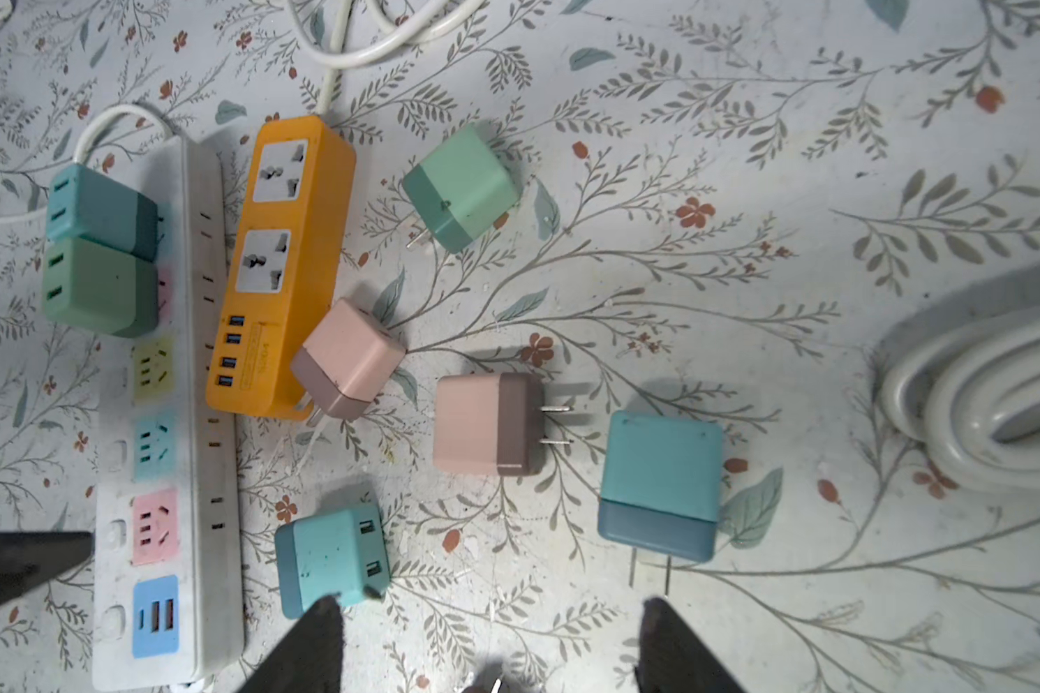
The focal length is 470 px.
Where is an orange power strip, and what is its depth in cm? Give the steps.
Pixel: (279, 266)
Endpoints: (255, 415), (311, 116)
Size in pixels = √((311 − 255)² + (415 − 116)²) = 304 px
Actual size ≈ 15.7 cm
Distance from the camera = focal length × actual size / size in pixels = 470 × 15.7 / 304 = 24.3 cm
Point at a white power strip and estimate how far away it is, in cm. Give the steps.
Pixel: (164, 411)
Endpoints: (166, 684), (177, 132)
Size in pixels = √((177 − 166)² + (684 − 132)²) = 552 px
Actual size ≈ 30.1 cm
Distance from the camera = focal length × actual size / size in pixels = 470 × 30.1 / 552 = 25.6 cm
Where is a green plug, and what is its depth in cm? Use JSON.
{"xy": [100, 287], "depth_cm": 25.6}
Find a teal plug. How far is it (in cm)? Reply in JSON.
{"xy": [100, 211], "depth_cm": 26.6}
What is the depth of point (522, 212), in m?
0.24
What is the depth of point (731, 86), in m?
0.22
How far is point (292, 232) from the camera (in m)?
0.26
